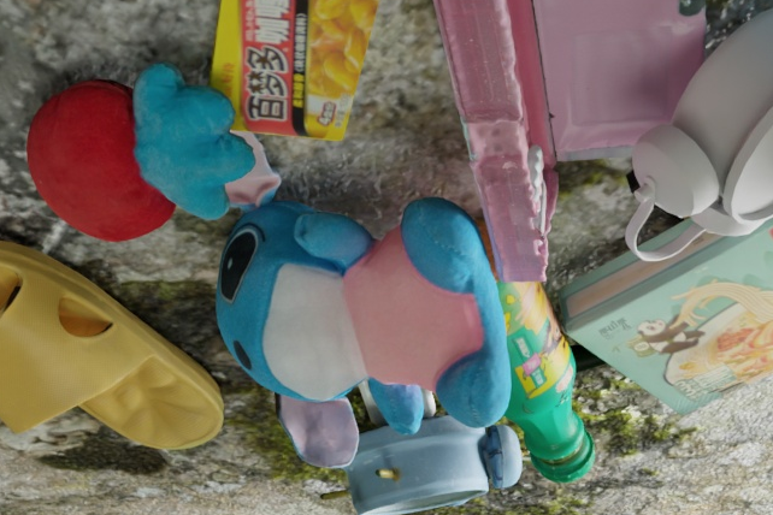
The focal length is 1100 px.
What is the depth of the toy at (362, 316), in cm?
62.8
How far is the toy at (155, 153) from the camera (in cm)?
57.7
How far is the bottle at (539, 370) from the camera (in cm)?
72.5
